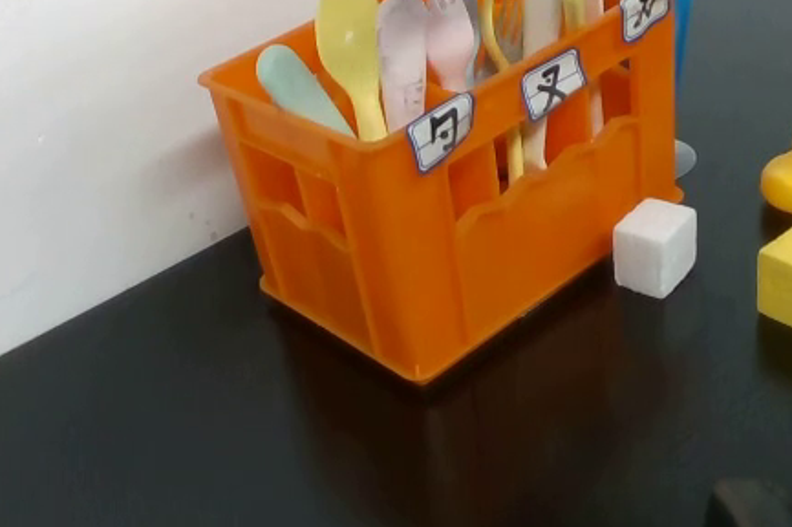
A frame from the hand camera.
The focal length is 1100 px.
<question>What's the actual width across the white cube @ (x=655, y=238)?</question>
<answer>1.6 inches.</answer>
